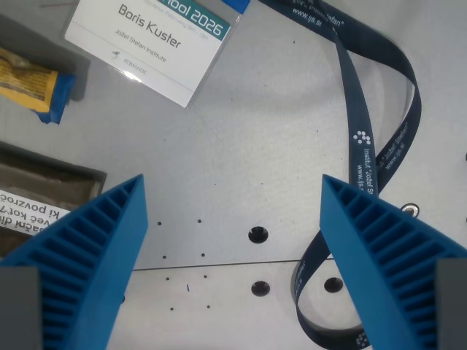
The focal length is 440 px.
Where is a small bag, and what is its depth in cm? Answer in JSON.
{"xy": [46, 89], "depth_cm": 31.6}
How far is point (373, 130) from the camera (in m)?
0.359
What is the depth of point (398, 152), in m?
0.355
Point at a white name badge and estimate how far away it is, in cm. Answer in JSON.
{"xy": [156, 40], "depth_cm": 32.9}
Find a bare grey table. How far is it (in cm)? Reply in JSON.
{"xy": [255, 138], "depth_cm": 36.2}
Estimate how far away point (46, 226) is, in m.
0.388
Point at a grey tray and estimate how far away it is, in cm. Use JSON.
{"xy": [50, 186], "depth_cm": 36.9}
